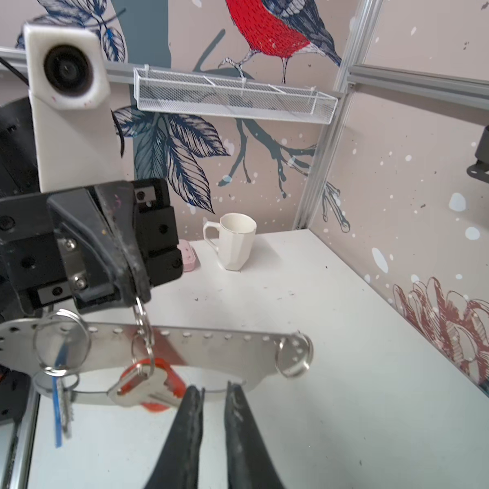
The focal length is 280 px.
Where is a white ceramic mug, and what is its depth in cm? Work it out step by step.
Position in the image: (235, 226)
Opposite edges: (221, 263), (233, 213)
Span in the image = √((233 − 221)² + (263 − 213)²) = 51 px
True span ≈ 11.6 cm
Distance = focal length × true span / span in the image = 280 × 11.6 / 51 = 63.7 cm
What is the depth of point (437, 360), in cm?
52.9
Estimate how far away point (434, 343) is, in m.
0.59
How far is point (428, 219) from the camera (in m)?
0.59
